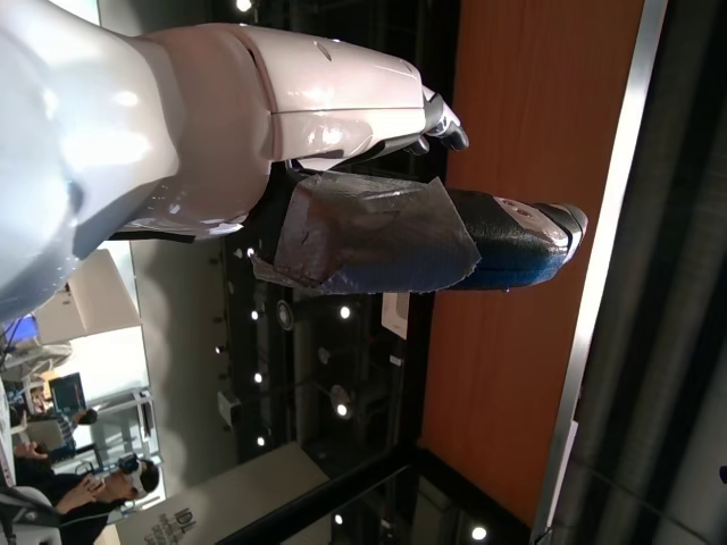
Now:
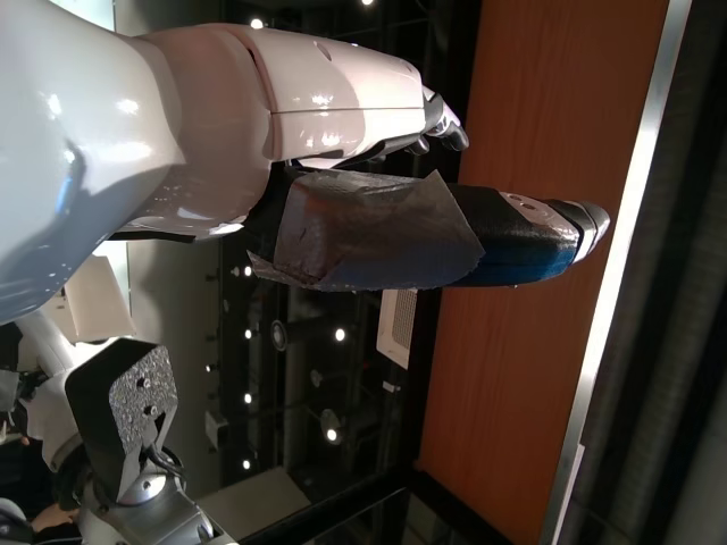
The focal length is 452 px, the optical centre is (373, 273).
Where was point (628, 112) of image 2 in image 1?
[612, 93]
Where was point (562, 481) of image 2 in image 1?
[558, 456]
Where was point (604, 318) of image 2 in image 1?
[594, 296]
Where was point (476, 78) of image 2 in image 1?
[460, 60]
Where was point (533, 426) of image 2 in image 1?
[528, 404]
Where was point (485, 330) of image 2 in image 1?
[479, 313]
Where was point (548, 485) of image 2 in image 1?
[544, 460]
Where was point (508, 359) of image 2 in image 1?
[502, 340]
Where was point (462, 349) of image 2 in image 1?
[458, 331]
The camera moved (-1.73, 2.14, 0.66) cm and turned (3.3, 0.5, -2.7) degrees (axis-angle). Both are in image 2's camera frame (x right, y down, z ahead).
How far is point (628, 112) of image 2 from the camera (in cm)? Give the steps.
In image 1: (612, 93)
Lens distortion: small
With the camera's turn undone = (612, 93) rotated by (-3.3, -0.5, 2.7) degrees = (610, 134)
Parallax in y = 134 - 112 = 22 px
Pixels from centre = 134 - 273 = -139 px
Depth = (focal length * move down - pixels from centre * move ahead) / parallax = (452 * 2.14 - (-139) * 0.66) / 22 = (967.28 - (-91.74)) / 22 = 1059.02 / 22 = 48.1 cm
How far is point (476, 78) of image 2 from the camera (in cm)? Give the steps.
In image 1: (460, 60)
Lens distortion: small
With the camera's turn undone = (460, 60) rotated by (-3.3, -0.5, 2.7) degrees = (463, 95)
Parallax in y = 95 - 78 = 17 px
Pixels from centre = 95 - 273 = -178 px
Depth = (focal length * move down - pixels from centre * move ahead) / parallax = (452 * 2.14 - (-178) * 0.66) / 17 = (967.28 - (-117.48)) / 17 = 1084.76 / 17 = 63.8 cm
